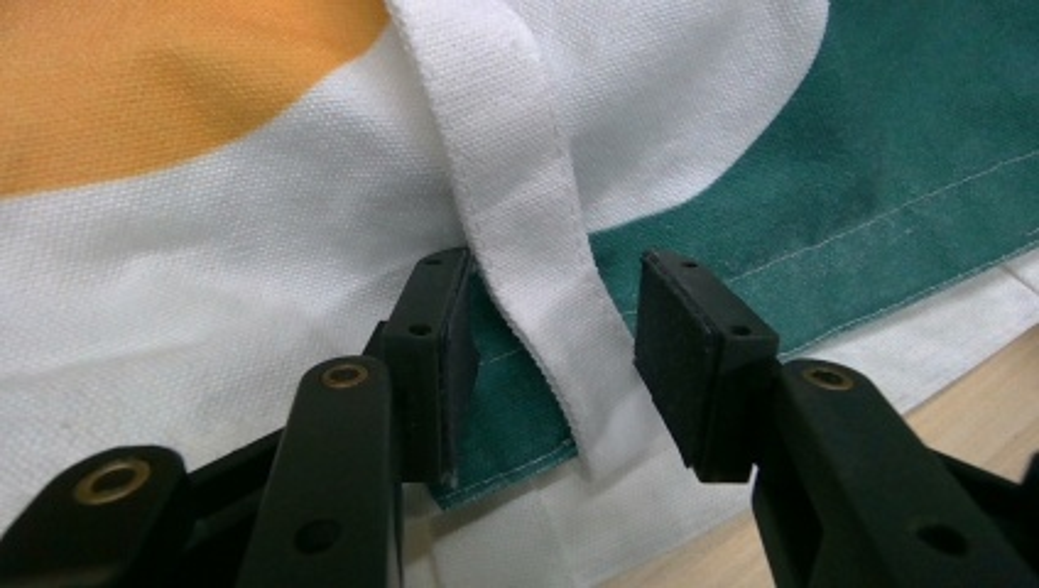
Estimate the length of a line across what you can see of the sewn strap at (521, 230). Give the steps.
Real size ≈ 2.1 cm
Endpoints: (470, 248), (579, 210)
Size in the image = √((579 - 470)² + (248 - 210)²) = 115 px
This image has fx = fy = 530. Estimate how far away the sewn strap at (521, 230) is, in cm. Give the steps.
Distance from the camera = focal length · real size / size in the image = 530 · 2.1 / 115 = 9.7 cm
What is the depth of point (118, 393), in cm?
8.1
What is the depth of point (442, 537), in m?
0.11
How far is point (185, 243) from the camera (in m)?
0.09
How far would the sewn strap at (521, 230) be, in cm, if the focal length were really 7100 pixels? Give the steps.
Distance from the camera = focal length · real size / size in the image = 7100 · 2.1 / 115 = 129.7 cm
